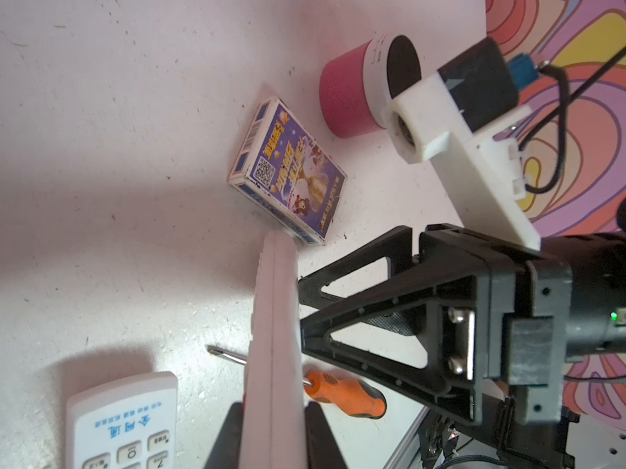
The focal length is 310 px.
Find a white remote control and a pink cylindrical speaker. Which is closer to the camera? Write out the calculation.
White remote control: pixel (120, 415), depth ≈ 14.3 cm
Pink cylindrical speaker: pixel (375, 71), depth ≈ 21.4 cm
Compare the depths: 14.3 < 21.4
Closer to the camera: white remote control
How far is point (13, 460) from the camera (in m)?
0.14
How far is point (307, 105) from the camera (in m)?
0.24
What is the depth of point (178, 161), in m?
0.18
